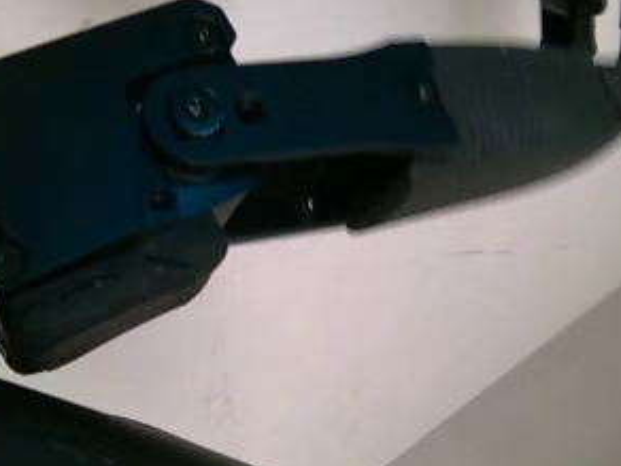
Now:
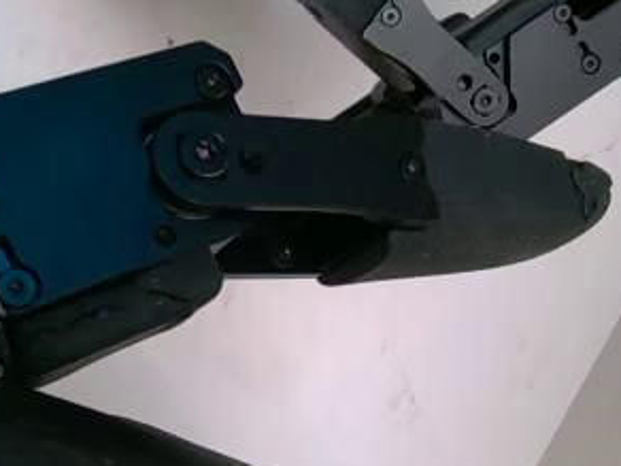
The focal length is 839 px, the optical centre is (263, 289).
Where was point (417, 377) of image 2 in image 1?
[246, 384]
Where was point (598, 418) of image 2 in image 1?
out of view
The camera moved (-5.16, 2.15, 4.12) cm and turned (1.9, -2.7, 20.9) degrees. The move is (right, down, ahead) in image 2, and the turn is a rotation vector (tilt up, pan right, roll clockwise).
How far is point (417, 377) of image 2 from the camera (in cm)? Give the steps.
Same point in image 1: (246, 384)
Lens distortion: small
Without the rotation = (246, 384) rotated by (-1.9, 2.7, -20.9) degrees = (325, 404)
Shift in x = 325 − 417 = -92 px
Pixels from centre = 325 − 263 = 62 px
Depth = (focal length × move right − pixels from centre × move ahead) ÷ shift = (839 × (-5.16) − 62 × 4.12) ÷ (-92) = (-4329.24 − 255.44) ÷ (-92) = -4584.68 ÷ (-92) = 49.8 cm
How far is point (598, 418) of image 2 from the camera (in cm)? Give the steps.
Same point in image 1: out of view, so can't triangulate
Estimated depth ≈ 95.4 cm
